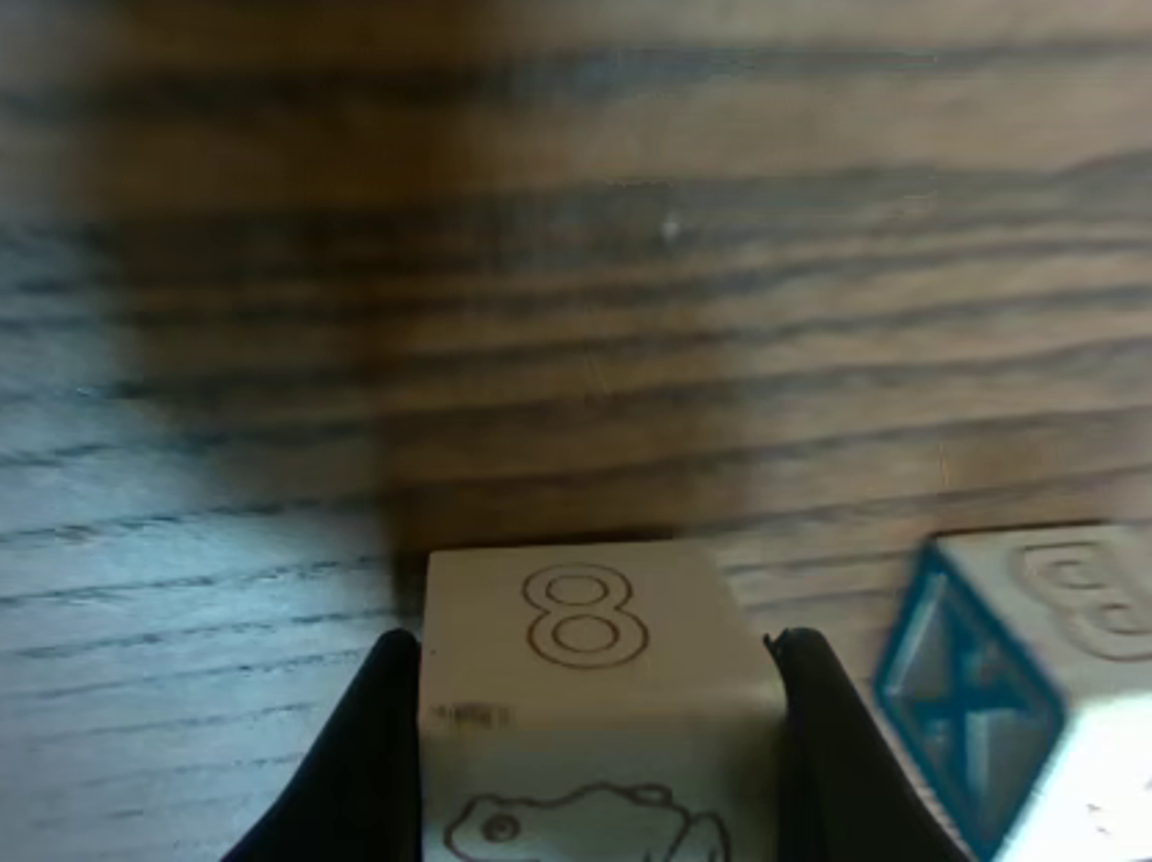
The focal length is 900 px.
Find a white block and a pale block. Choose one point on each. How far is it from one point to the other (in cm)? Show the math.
White block: pixel (1089, 706), depth ≈ 9.2 cm
Pale block: pixel (599, 681), depth ≈ 7.6 cm
Gap in the image plane ≈ 5.2 cm
Depth gap = 9.2 − 7.6 = 1.6 cm
Distance = √(gap in the image plane² + depth gap²) = √(5.2² + 1.6²) = 5.4 cm
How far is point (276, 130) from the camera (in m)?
0.07
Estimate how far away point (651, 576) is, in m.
0.09
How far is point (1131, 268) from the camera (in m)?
0.10
